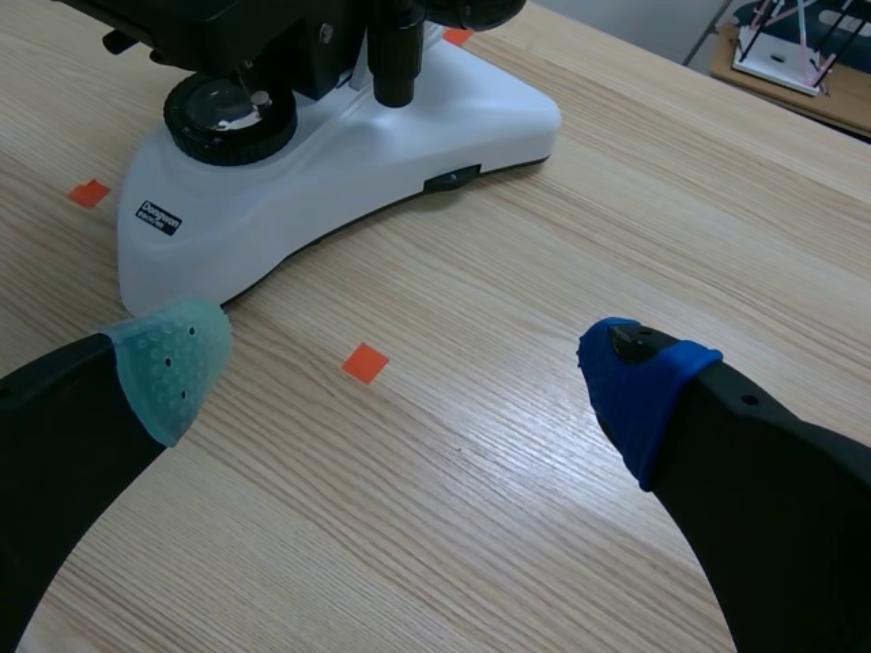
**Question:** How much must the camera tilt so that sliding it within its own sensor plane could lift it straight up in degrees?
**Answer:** 61

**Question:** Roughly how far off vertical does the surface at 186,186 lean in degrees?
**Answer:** 62

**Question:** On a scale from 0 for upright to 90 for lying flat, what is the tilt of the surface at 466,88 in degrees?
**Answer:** 74

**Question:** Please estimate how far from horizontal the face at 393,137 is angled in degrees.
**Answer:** 36

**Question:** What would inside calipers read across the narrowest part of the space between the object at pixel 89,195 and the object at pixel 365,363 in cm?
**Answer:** 20

